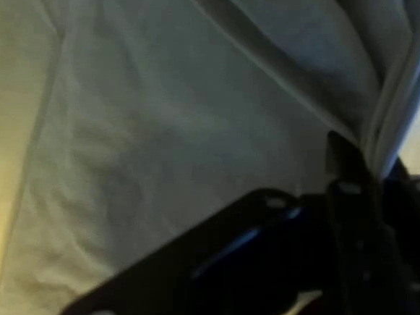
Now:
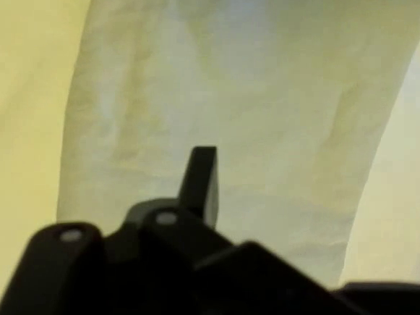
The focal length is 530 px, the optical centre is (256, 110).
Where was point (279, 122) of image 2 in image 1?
hidden
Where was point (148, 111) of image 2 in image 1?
hidden
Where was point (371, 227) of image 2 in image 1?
out of view
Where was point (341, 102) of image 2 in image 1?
hidden
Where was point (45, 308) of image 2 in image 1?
on the gripper
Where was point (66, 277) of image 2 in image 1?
on the gripper
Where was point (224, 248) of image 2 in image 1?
on the gripper
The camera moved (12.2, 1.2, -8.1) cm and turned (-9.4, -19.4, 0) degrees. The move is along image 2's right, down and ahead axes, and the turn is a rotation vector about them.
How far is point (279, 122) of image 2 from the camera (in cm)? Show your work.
Same point in image 1: hidden, so can't triangulate
Depth by eye: about 34.0 cm
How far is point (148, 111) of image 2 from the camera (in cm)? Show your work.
Same point in image 1: hidden, so can't triangulate
Depth by eye: about 33.0 cm
